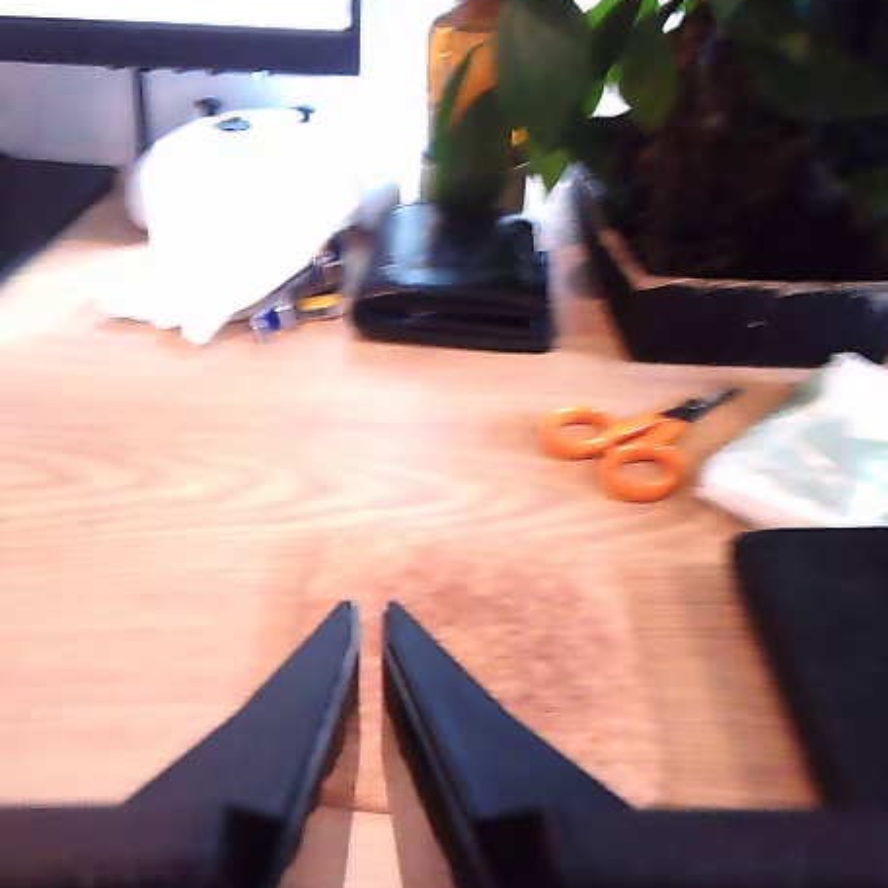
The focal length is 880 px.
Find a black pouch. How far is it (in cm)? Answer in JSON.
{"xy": [456, 273], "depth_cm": 40.9}
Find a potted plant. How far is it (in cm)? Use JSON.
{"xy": [735, 248], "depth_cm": 44.3}
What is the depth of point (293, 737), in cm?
9.0
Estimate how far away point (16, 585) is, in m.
0.281
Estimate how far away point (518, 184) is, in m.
0.480
